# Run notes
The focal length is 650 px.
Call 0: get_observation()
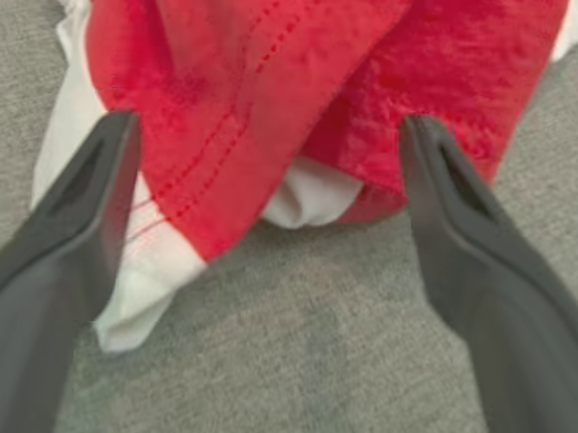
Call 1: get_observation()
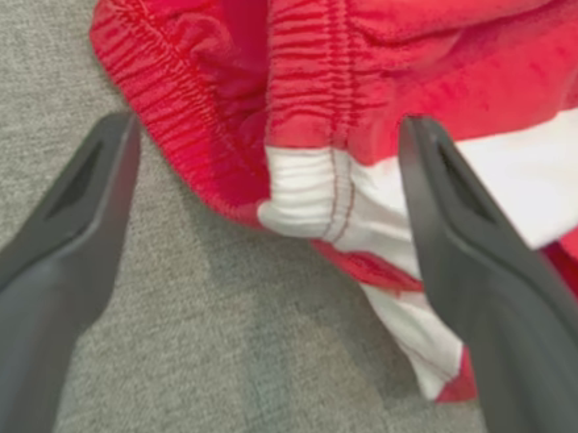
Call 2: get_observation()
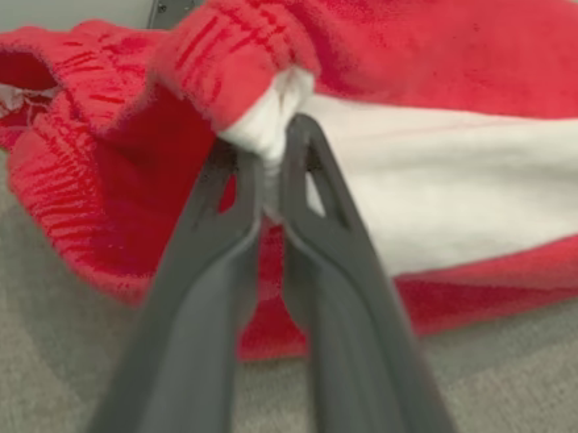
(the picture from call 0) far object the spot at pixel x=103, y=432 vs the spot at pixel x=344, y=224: the spot at pixel x=344, y=224
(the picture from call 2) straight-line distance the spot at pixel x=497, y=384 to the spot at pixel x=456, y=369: 1.3 cm
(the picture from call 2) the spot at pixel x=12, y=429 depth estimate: 14.9 cm
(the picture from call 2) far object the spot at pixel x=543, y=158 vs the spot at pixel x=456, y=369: the spot at pixel x=456, y=369
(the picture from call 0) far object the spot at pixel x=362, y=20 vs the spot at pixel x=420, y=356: the spot at pixel x=420, y=356
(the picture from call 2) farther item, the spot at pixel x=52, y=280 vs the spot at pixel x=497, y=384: the spot at pixel x=497, y=384
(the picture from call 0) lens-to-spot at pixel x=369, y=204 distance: 14.5 cm
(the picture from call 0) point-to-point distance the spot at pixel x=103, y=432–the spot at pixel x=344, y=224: 7.0 cm
